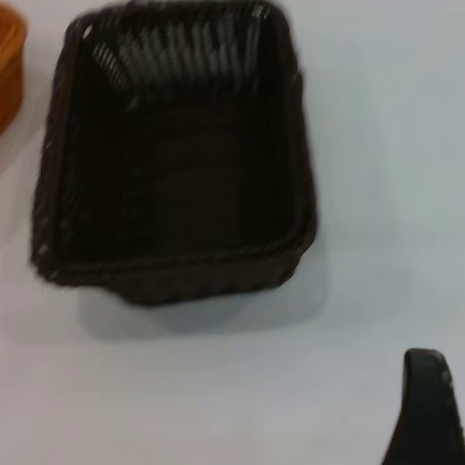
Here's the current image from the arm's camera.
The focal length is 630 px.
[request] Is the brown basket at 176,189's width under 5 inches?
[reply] No
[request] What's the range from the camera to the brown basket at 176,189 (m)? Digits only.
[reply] 0.56
